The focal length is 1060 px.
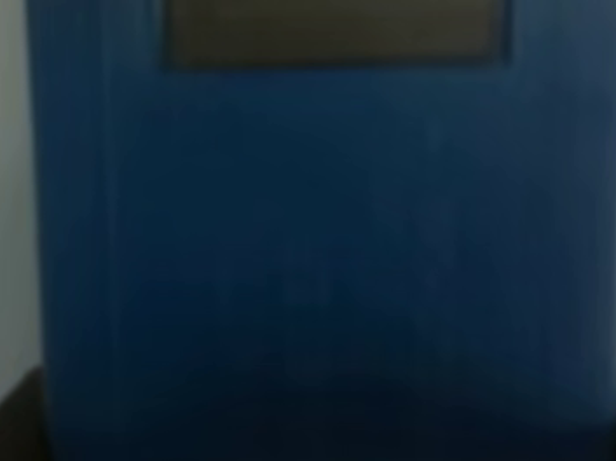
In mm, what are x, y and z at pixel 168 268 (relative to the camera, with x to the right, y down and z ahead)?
(-13, 3, 96)

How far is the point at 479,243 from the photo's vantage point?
9.6cm

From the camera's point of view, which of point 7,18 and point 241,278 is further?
point 7,18

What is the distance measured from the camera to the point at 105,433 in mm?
99

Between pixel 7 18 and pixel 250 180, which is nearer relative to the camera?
pixel 250 180

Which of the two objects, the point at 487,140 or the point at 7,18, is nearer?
the point at 487,140

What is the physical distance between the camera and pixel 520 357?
3.87 inches

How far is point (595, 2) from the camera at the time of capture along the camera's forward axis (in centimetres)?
9.2

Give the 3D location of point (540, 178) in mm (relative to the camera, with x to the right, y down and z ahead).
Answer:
(20, -5, 95)

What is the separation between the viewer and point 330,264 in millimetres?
96

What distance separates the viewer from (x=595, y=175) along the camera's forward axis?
0.311 ft

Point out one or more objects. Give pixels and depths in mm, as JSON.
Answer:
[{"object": "eraser", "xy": [332, 222], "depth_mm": 95}]

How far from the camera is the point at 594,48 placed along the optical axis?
9.2cm

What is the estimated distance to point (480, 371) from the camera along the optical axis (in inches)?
3.87

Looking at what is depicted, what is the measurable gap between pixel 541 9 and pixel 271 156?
26 mm

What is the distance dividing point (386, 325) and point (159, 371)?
0.070 ft

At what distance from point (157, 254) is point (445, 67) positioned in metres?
0.030
